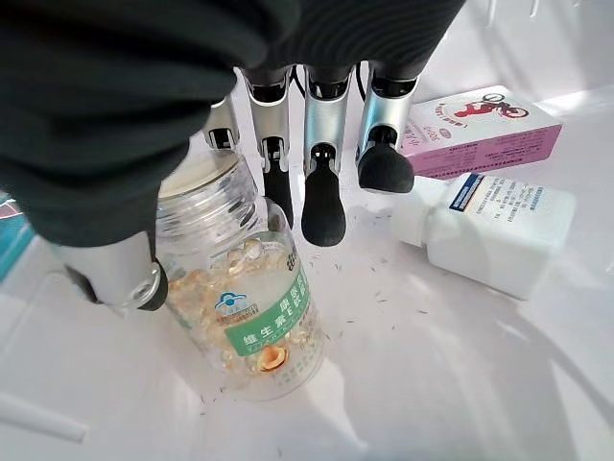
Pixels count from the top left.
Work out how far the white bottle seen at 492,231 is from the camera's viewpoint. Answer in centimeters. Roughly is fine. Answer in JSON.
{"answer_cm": 12}
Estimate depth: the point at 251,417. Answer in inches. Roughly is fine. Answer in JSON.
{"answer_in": 5}
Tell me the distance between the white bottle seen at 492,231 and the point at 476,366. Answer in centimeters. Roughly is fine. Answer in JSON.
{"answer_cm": 6}
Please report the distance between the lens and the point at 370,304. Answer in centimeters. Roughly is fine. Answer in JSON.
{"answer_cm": 15}
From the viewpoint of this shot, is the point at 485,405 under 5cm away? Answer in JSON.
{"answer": false}
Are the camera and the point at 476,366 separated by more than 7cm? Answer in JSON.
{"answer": true}
